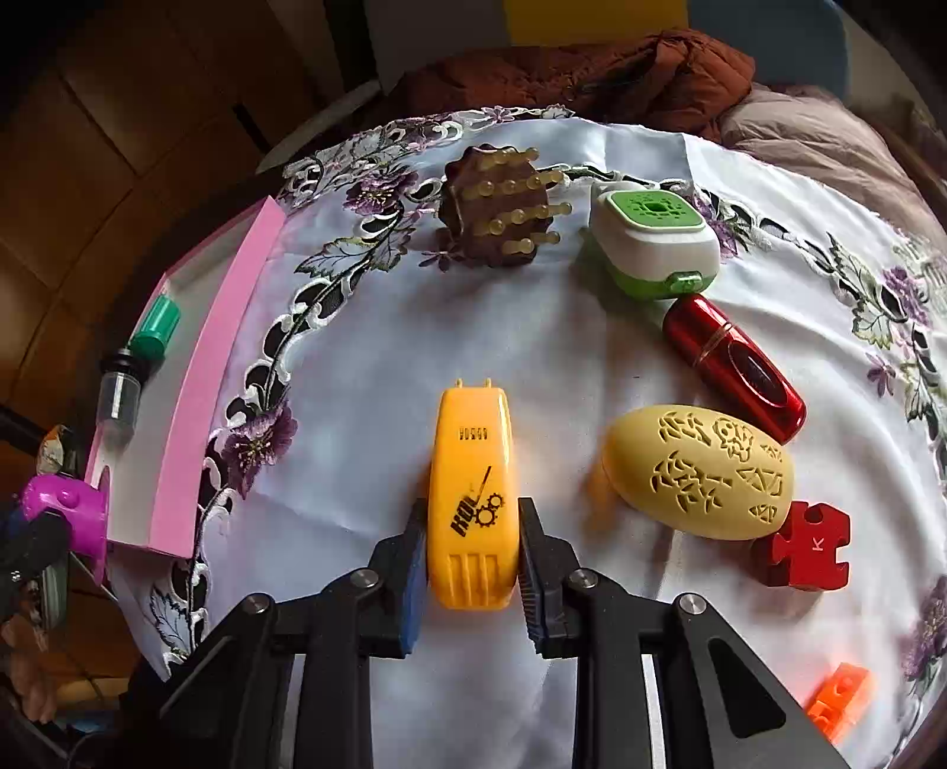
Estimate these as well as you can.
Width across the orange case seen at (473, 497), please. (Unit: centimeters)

The orange case seen at (473, 497): about 2.6 centimeters.

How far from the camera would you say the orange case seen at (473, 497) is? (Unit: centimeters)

The orange case seen at (473, 497) sits about 10.0 centimeters away.

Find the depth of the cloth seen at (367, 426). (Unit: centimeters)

Close to 15.2 centimeters.

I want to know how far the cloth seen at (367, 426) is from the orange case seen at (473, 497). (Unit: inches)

That's roughly 2.8 inches.

